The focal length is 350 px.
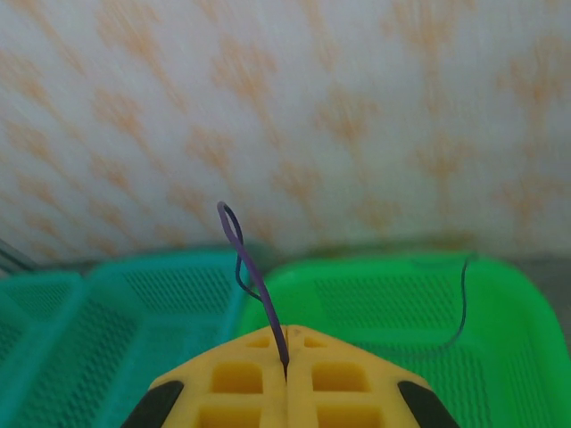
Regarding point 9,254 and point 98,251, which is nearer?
point 98,251

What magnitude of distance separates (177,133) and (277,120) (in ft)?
0.343

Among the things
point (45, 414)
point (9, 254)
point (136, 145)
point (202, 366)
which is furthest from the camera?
point (9, 254)

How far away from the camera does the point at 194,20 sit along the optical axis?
0.851 feet

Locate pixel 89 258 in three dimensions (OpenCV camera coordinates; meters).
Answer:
(-0.339, 0.080, 0.588)

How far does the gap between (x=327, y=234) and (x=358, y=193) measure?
79 mm

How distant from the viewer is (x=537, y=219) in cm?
34.6

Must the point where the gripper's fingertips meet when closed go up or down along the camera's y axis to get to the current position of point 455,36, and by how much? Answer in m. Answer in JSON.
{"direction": "up", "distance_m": 0.155}

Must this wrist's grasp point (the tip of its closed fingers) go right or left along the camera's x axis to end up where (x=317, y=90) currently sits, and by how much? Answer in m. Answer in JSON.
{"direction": "right", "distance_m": 0.023}

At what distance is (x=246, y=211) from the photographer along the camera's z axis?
1.372ft

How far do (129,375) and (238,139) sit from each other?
36.4cm

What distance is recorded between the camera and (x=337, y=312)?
379 millimetres

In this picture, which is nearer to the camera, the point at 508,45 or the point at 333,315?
the point at 508,45

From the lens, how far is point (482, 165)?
0.310 meters

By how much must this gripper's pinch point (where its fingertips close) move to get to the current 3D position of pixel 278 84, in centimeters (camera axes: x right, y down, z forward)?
(-0.9, -14.0, 19.3)

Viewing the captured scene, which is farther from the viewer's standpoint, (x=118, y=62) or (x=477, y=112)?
(x=118, y=62)

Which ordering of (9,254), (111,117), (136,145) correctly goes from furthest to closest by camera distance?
1. (9,254)
2. (136,145)
3. (111,117)

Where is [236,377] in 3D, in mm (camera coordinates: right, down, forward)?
(-11, 34, 72)

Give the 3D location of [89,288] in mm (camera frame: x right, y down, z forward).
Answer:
(-271, 105, 471)

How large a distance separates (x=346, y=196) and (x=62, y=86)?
298 millimetres

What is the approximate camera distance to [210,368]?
0.223 feet

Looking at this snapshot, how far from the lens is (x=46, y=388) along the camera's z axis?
0.405 meters

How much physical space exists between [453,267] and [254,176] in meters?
0.212

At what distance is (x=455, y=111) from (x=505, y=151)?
6.2 cm

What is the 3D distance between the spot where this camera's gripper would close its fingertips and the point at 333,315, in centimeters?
30.5

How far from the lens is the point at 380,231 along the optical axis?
0.402 metres

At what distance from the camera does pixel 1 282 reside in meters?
0.562
